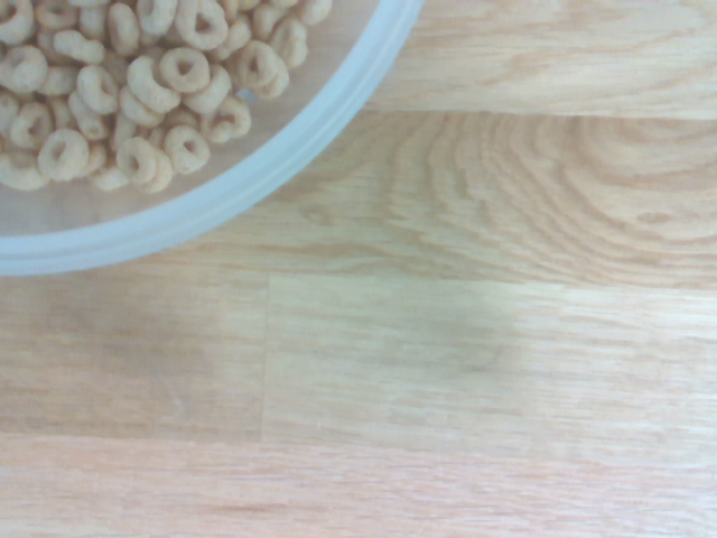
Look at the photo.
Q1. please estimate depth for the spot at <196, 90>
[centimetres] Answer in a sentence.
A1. It's 17.3 centimetres away.

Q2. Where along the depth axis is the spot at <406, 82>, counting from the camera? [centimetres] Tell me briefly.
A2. Roughly 19.7 centimetres.

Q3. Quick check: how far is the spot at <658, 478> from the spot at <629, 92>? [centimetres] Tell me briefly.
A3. About 11.1 centimetres, straight-line.

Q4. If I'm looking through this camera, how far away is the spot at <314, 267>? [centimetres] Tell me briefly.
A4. 19.5 centimetres.

